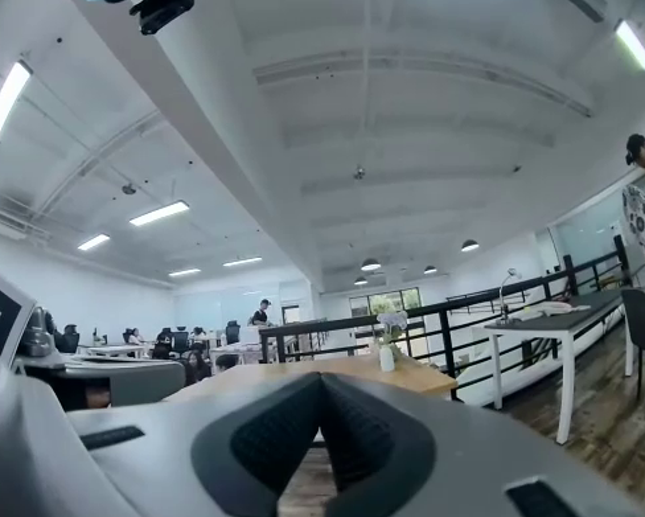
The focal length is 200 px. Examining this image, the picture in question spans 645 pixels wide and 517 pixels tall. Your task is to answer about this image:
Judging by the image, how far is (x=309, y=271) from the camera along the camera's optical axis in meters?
4.713

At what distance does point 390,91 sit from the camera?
6.764 ft

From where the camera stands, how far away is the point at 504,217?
4.682 meters

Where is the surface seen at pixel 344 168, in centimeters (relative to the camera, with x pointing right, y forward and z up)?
(39.7, 348.8, 164.4)

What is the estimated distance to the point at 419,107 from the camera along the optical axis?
2.295 meters

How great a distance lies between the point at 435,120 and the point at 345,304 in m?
5.214

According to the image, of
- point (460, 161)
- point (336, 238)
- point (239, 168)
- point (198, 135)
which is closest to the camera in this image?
point (198, 135)

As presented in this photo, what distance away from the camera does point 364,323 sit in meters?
1.501

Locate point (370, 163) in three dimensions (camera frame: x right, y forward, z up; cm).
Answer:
(87.3, 341.6, 173.5)

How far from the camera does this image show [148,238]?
4.365 metres

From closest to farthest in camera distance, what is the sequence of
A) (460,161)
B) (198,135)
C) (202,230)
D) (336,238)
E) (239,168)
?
1. (198,135)
2. (239,168)
3. (460,161)
4. (202,230)
5. (336,238)

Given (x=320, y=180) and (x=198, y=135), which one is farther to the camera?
(x=320, y=180)

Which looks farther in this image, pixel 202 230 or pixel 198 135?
pixel 202 230

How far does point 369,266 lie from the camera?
4.803 metres

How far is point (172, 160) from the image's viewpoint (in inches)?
97.05

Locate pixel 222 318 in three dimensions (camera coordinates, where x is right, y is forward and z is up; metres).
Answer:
(-3.099, 5.645, -1.825)

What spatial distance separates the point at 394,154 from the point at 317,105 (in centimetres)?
170.1

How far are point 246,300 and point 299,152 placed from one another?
4621 mm

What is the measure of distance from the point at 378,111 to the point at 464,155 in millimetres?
2235

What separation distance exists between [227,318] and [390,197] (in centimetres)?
571.9

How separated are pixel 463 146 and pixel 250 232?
5291 mm

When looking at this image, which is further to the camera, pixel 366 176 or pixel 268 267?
pixel 268 267

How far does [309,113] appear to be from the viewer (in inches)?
90.31
